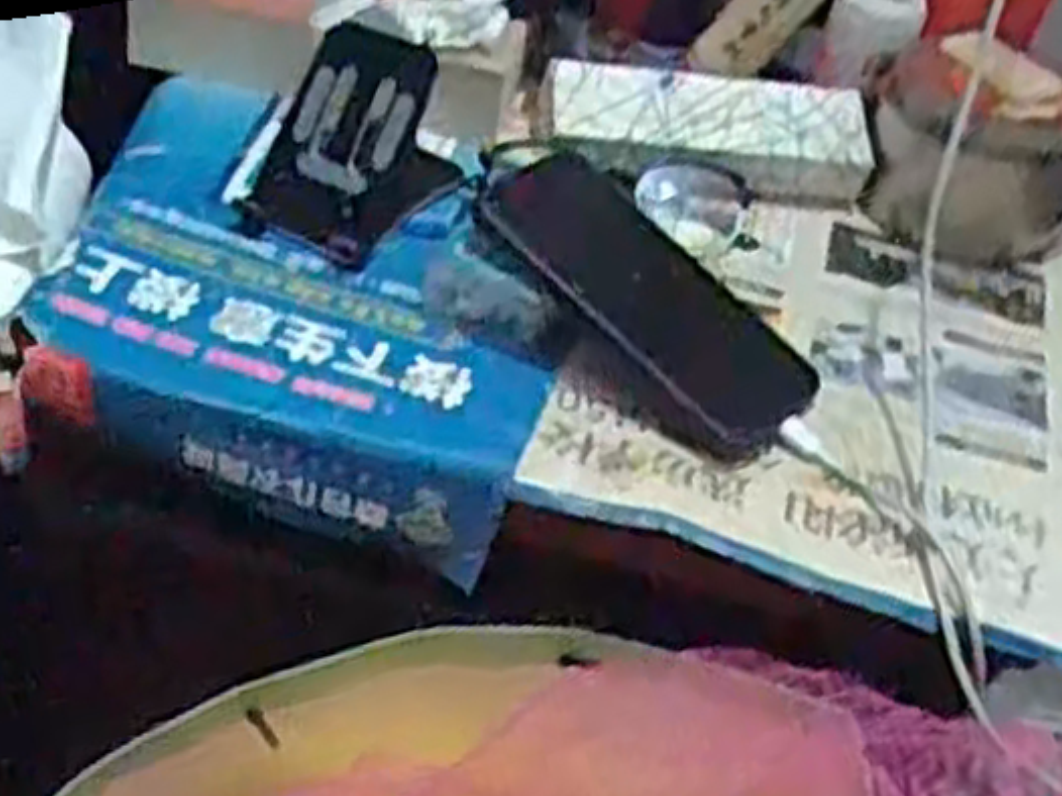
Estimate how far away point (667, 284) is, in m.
0.651
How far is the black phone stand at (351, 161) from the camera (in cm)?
69.8
